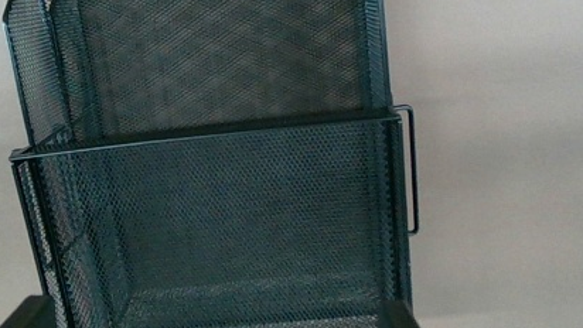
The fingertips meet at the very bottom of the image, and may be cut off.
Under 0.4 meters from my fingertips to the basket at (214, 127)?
Yes.
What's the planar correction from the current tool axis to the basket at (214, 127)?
0.017 meters to the left and 0.027 meters up.
